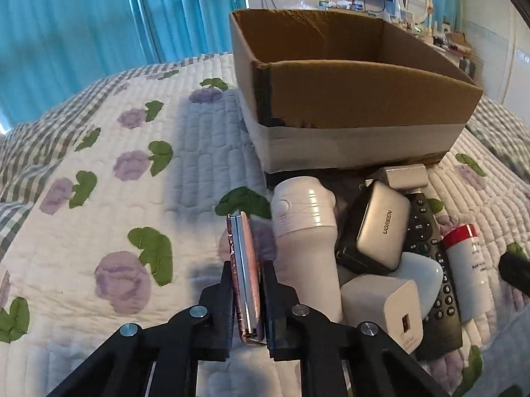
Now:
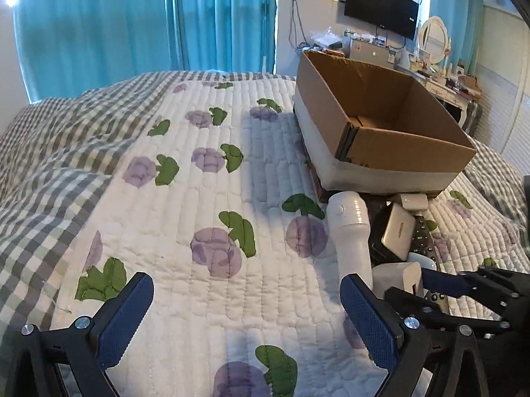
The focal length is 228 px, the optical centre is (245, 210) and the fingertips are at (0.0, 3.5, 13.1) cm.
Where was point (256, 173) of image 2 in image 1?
[186, 171]
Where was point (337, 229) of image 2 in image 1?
[282, 237]
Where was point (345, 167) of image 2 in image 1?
[280, 134]
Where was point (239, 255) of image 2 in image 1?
[149, 283]
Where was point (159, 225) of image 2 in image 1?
[64, 256]
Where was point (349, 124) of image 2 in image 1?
[255, 64]
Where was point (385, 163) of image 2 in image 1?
[342, 119]
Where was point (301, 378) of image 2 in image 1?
out of view
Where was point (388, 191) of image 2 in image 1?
[364, 161]
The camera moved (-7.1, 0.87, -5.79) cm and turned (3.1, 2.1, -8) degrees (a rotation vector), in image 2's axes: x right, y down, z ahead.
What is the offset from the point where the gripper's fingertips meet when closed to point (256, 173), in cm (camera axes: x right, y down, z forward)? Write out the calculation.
Match in image 1: (186, 171)
Lens distortion: small
With the camera's turn undone = (186, 171) rotated by (-3.1, -2.1, 8) degrees = (183, 175)
Shift in x = 183 - 256 = -73 px
Pixels from centre = 183 - 245 = -62 px
Depth = (focal length * move right - pixels from centre * move ahead) / shift = (228 * (-7.1) - (-62) * (-5.79)) / (-73) = (-1618.8 - 358.98) / (-73) = -1977.78 / (-73) = 27.1 cm
Right of the camera = (x - centre x) * depth / focal length = (256 - 245) * 27.1 / 228 = 1.3 cm
Down from the camera = (y - centre y) * depth / focal length = (173 - 210) * 27.1 / 228 = -4.4 cm
From the fingertips = (right, down, depth) - fingertips = (1.3, -4.4, 27.1) - (0.0, 3.5, 13.1) = (1.3, -7.9, 14.0) cm
Between the fingers? no
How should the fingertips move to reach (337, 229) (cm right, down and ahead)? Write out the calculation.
Match in image 1: (282, 237)
Lens distortion: too large to triangulate
Estimated depth ~ 20.0 cm
Right of the camera ~ 8.6 cm
Down from the camera ~ 1.8 cm
From the fingertips = (right, down, depth) - fingertips = (8.6, 1.8, 20.0) - (0.0, 3.5, 13.1) = (8.6, -1.7, 6.9) cm
Between the fingers? no
